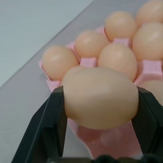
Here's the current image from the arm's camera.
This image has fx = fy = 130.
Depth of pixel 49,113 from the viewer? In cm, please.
6.7
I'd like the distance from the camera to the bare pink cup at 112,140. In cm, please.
9.9
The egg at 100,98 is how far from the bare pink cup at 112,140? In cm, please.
4.5
